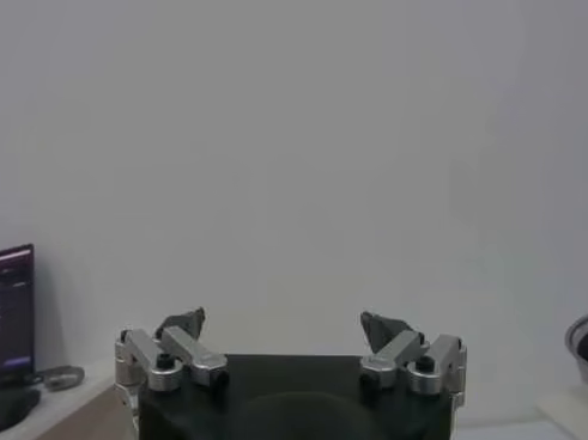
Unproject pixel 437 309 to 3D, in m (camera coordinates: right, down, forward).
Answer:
(0.232, 0.144, 0.652)

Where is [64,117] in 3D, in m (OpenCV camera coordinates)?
(-0.457, -0.203, 0.751)

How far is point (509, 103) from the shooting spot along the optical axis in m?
0.634

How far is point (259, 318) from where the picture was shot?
69.5 centimetres

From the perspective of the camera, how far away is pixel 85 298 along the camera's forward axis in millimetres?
745

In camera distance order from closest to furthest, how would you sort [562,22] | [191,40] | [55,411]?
[55,411]
[562,22]
[191,40]

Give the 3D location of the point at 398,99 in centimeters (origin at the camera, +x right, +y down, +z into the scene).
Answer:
(17.0, -19.8, 65.9)

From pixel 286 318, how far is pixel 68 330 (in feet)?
1.449

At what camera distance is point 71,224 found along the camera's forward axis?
750 millimetres

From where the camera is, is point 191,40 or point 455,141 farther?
point 191,40

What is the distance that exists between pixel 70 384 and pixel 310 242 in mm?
443

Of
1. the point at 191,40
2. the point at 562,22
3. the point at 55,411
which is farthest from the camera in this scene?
the point at 191,40

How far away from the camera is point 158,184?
0.722 metres

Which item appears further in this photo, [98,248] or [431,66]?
[98,248]

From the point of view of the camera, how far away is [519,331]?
63.5cm

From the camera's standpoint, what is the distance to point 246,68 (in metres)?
0.696

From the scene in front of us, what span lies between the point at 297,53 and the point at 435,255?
412mm

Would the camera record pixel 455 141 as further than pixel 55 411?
Yes

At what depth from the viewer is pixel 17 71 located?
0.766 metres

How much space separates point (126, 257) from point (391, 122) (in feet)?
1.765

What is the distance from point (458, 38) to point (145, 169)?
58.1 cm

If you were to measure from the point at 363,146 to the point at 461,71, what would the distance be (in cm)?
19.2

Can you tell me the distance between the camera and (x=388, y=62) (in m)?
0.661
